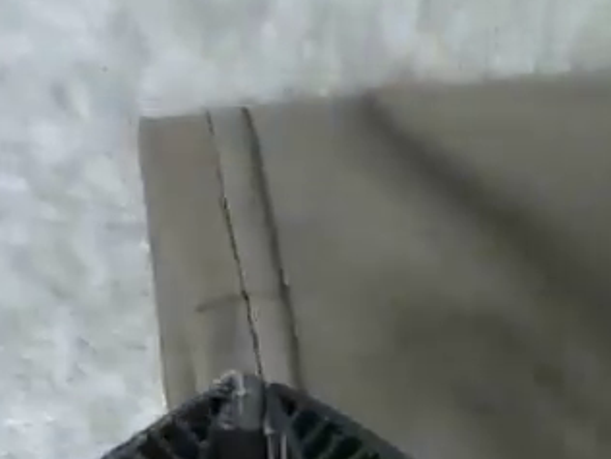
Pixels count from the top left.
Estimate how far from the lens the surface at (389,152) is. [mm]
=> 152 mm
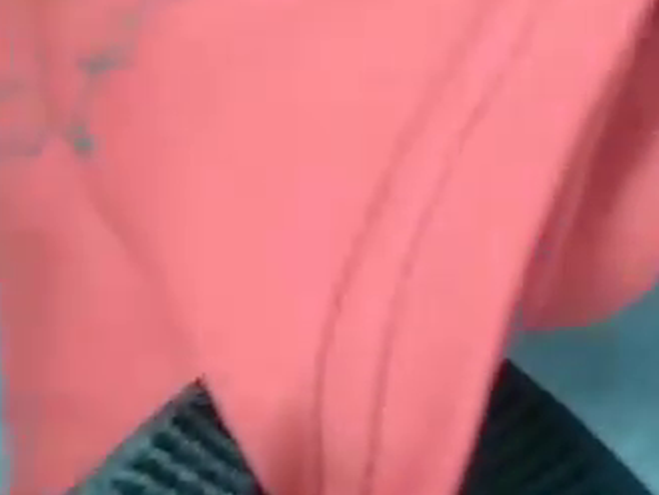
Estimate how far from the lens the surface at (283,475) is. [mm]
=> 102 mm
